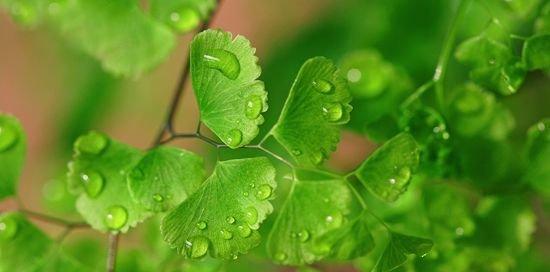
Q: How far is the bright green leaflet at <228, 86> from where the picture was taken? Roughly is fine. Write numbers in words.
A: fifteen centimetres
